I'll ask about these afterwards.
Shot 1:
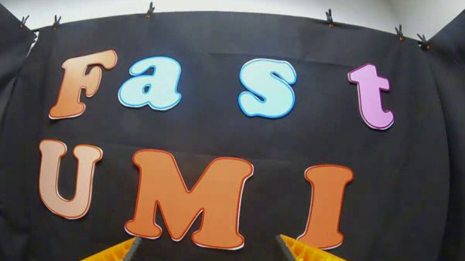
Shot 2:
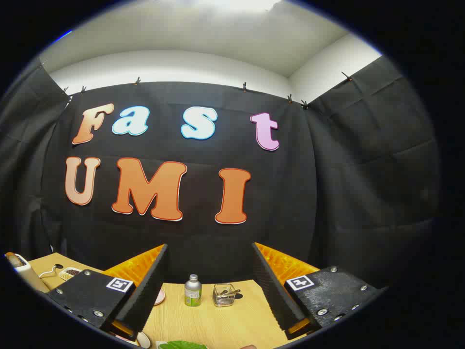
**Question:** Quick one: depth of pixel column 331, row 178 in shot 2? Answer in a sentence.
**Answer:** That's 0.848 m.

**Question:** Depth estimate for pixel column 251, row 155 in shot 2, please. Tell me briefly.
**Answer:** 0.880 m.

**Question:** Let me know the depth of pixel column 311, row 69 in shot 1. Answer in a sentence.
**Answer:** The camera is 0.863 m from pixel column 311, row 69 in shot 1.

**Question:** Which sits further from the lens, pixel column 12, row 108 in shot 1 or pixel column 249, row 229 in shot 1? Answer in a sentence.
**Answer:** That would be pixel column 12, row 108 in shot 1.

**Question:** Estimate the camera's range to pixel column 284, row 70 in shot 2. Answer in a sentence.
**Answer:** I'd estimate 1.861 m.

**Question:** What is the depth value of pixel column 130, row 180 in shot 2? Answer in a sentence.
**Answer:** It's about 0.667 m away.

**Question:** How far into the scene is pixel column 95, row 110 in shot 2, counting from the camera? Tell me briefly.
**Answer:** Roughly 0.699 m.

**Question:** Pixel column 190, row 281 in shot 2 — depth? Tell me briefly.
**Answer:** Approximately 0.400 m.

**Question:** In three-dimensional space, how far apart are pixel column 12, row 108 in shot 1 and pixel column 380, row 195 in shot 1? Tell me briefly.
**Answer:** Close to 1.570 m.

